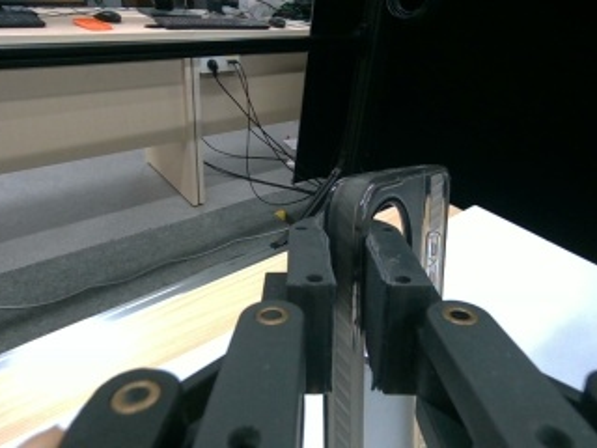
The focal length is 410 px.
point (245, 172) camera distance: 218.4 cm
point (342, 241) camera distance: 10.1 cm
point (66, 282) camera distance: 141.3 cm
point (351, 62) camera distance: 143.9 cm
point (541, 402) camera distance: 5.0 cm
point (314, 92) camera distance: 150.5 cm
